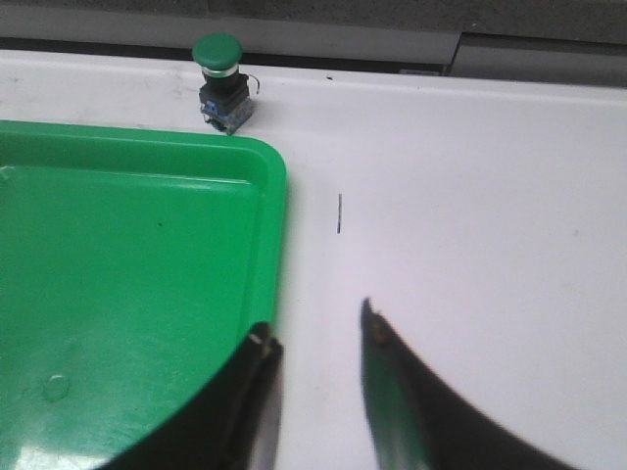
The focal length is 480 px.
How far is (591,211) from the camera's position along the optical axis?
0.391m

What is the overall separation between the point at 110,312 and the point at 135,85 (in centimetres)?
22.6

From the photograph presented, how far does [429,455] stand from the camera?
0.062 meters

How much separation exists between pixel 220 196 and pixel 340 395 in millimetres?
176

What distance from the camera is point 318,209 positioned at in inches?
15.01

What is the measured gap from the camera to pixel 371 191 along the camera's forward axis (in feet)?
1.290

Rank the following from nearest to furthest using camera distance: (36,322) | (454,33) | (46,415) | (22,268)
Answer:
(46,415)
(36,322)
(22,268)
(454,33)

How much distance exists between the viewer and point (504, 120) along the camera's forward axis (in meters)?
0.443

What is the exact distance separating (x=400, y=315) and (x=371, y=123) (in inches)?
7.23

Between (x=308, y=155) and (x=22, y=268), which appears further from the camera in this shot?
(x=308, y=155)

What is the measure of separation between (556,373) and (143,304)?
27.9cm

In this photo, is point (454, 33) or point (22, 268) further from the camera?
point (454, 33)

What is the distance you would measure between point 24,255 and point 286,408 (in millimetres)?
216

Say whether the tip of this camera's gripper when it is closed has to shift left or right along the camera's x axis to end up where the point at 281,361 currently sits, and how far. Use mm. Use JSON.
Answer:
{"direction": "left", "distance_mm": 22}

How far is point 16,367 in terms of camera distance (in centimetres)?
30.5

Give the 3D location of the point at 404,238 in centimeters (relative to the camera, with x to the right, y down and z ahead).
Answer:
(7.2, 1.1, 37.0)

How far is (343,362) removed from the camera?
31.6cm

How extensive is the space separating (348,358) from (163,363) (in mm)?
119

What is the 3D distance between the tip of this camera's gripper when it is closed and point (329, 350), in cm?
21.1

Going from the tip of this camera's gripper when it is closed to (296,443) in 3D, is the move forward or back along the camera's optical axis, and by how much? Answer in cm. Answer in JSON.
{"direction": "forward", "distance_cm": 17.3}

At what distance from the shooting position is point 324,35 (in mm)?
449

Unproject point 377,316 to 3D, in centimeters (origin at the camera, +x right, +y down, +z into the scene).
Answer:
(4.6, 6.5, 33.5)

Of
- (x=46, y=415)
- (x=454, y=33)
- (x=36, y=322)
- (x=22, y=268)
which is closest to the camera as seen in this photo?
(x=46, y=415)

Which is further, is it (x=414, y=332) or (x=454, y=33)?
(x=454, y=33)

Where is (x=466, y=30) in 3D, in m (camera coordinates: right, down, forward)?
(0.135, -0.167, 0.420)

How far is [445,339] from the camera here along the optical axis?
1.077ft

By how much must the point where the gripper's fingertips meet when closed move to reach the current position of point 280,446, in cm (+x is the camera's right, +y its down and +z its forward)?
(-2.1, 10.0, 17.1)
